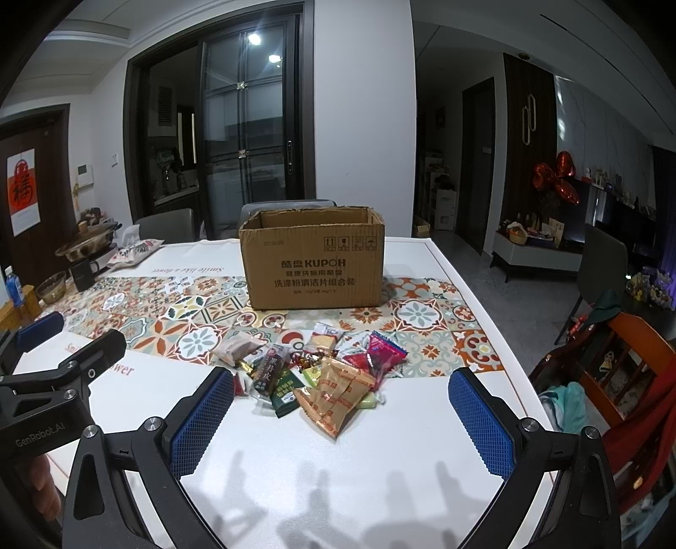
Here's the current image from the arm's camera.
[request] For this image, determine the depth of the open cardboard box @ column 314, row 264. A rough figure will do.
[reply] 416 mm
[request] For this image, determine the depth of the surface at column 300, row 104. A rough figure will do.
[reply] 1260 mm
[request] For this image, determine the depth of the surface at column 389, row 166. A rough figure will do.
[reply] 1402 mm
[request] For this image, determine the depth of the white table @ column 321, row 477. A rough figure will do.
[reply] 206 mm
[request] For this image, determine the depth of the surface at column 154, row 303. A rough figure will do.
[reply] 485 mm
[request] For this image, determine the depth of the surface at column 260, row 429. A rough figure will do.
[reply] 252 mm
